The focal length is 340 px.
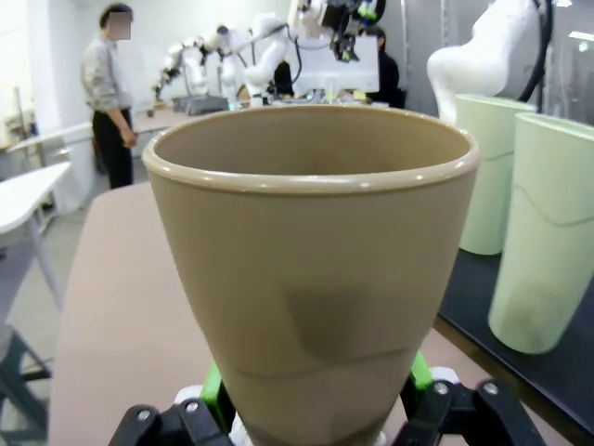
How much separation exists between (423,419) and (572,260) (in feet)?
0.503

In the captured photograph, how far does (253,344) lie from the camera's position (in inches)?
2.77

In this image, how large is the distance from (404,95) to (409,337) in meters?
2.899

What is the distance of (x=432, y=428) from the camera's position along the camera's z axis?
7.3 centimetres

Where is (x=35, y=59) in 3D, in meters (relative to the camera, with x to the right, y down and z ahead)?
(-2.561, -1.671, 2.306)

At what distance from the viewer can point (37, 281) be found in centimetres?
183.6

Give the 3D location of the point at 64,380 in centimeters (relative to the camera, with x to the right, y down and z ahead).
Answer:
(-17.2, 11.3, 19.2)

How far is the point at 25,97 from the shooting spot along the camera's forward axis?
2607 mm

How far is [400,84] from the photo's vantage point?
361.9 cm

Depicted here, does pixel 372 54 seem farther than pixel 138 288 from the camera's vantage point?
Yes

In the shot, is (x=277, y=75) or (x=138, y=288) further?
(x=277, y=75)

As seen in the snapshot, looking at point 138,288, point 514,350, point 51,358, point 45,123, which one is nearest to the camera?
point 514,350

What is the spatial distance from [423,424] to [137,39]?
15.919 feet

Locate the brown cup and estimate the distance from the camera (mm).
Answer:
(316,269), 56 mm

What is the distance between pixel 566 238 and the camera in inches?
5.91

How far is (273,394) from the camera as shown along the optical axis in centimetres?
8.0

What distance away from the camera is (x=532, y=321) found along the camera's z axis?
0.184 m

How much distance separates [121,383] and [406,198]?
0.755ft
